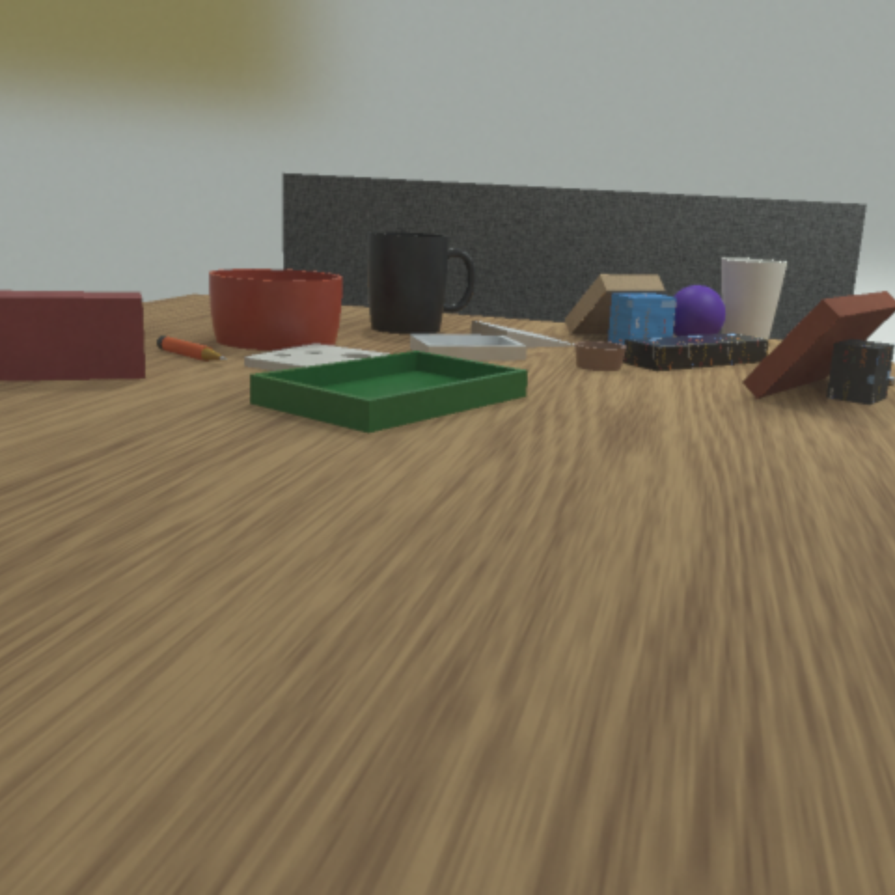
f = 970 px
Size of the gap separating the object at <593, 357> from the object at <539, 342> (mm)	97
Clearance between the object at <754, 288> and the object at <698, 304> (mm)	14
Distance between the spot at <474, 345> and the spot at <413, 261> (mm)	174
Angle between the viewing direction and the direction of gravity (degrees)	75
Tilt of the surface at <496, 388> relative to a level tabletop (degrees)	90
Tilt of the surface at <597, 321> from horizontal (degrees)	42
